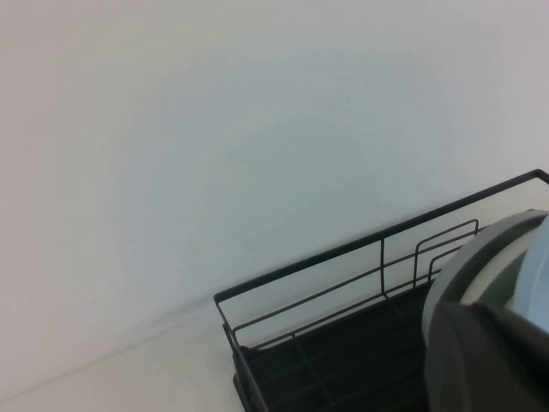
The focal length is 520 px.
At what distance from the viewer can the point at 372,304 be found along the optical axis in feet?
2.055

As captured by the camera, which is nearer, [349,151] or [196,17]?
[196,17]

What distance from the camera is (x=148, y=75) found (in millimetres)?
449

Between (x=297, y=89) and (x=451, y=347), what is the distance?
1.456ft

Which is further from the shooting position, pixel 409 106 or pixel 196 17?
pixel 409 106

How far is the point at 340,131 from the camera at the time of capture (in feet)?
1.859

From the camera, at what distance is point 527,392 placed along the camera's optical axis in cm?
7.5

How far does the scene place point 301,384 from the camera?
558 millimetres

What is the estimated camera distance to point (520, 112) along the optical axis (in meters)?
0.661

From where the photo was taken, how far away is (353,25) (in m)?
0.497

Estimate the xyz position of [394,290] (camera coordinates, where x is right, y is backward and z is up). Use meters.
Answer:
(0.152, -0.640, -0.096)

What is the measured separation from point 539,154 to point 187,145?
19.93 inches

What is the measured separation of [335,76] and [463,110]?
191 millimetres

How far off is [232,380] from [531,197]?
1.577ft

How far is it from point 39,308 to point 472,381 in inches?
21.63

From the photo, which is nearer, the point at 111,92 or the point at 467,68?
the point at 111,92

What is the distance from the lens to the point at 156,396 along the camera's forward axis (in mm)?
586

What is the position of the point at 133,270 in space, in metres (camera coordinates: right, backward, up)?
(-0.151, -0.570, -0.064)

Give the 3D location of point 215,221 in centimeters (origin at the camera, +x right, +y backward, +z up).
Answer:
(-6.1, -57.4, -1.0)

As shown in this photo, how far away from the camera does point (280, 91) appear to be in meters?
0.509

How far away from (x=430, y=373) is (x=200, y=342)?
55.1 centimetres
